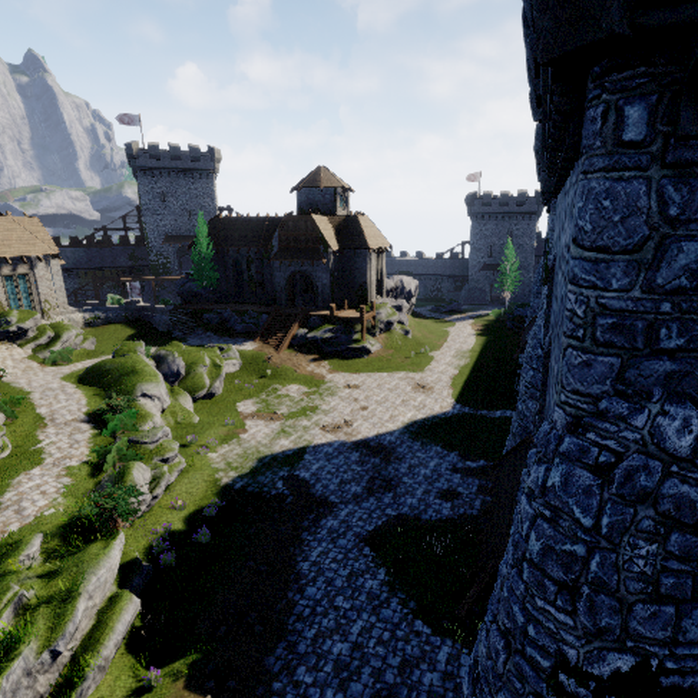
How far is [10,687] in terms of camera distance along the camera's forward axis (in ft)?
35.6

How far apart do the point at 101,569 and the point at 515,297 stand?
6899 cm

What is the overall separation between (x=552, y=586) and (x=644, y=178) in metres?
4.70

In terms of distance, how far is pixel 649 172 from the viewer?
14.7ft

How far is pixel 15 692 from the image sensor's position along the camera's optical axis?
10983mm

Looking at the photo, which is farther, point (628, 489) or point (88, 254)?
point (88, 254)

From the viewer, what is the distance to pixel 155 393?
27114 mm

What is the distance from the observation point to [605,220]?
477 centimetres

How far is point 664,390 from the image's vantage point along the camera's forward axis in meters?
4.89

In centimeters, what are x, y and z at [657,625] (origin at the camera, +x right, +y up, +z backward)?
(344, -308, -484)

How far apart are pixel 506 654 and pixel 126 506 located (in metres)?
14.3

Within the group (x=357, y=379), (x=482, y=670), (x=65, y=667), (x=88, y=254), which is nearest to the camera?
(x=482, y=670)

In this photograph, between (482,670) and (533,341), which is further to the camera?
(533,341)

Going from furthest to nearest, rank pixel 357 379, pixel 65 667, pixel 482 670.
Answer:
pixel 357 379
pixel 65 667
pixel 482 670

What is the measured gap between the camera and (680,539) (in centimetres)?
472

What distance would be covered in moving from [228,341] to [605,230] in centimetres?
3996

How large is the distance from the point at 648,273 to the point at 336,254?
41.3m

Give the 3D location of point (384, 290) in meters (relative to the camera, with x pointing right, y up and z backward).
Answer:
(4.15, 6.56, -51.55)

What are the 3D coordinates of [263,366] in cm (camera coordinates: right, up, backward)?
(-703, -146, -3853)

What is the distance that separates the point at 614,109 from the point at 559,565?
5.03 meters

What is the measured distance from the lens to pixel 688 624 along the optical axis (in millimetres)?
4784

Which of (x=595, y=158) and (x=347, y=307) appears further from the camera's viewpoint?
(x=347, y=307)

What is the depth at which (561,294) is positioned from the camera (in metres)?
6.76
